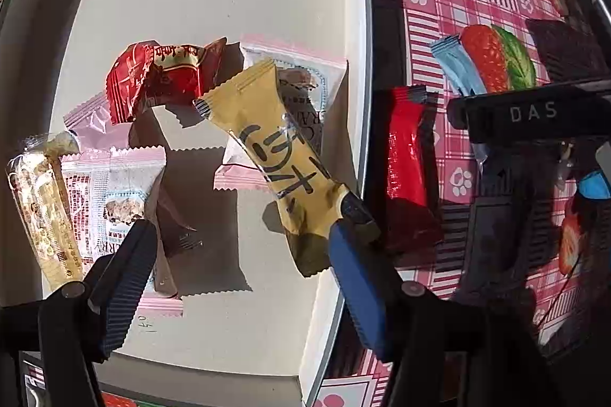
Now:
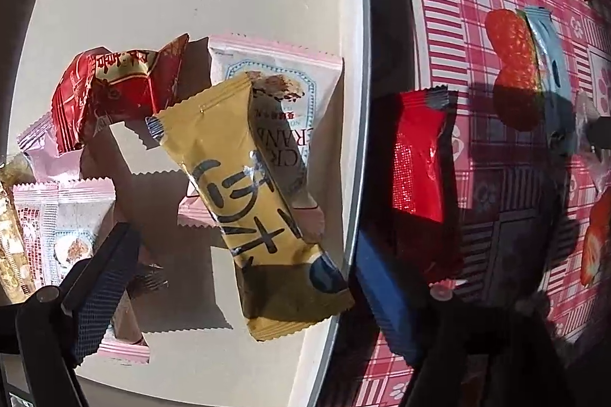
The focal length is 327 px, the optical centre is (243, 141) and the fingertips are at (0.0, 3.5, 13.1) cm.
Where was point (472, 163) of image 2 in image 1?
[448, 152]
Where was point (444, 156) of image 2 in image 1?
[424, 144]
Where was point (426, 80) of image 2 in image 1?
[409, 82]
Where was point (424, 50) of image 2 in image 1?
[407, 58]
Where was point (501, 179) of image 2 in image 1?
[475, 167]
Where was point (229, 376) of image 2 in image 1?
[248, 339]
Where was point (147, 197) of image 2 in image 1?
[184, 170]
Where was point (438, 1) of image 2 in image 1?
[420, 18]
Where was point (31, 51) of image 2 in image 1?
[77, 44]
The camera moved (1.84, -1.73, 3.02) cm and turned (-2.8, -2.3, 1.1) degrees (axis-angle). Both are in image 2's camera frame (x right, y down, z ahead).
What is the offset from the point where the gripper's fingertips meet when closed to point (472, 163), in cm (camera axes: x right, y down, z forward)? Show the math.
Match in image 1: (448, 152)
Lens distortion: too large to triangulate
Depth ≈ 13.6 cm
Right of the camera ≈ 11.7 cm
Down from the camera ≈ 1.1 cm
From the fingertips = (right, down, depth) − fingertips = (11.7, 1.1, 13.6) − (0.0, 3.5, 13.1) = (11.7, -2.4, 0.5) cm
Would the fingertips close on that exact spot? no
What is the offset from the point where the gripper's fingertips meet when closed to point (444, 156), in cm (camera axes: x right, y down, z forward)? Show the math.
Match in image 1: (424, 144)
Lens distortion: too large to triangulate
Depth ≈ 13.6 cm
Right of the camera ≈ 9.7 cm
Down from the camera ≈ 0.7 cm
From the fingertips = (right, down, depth) − fingertips = (9.7, 0.7, 13.6) − (0.0, 3.5, 13.1) = (9.7, -2.8, 0.5) cm
Would the fingertips close on that exact spot? no
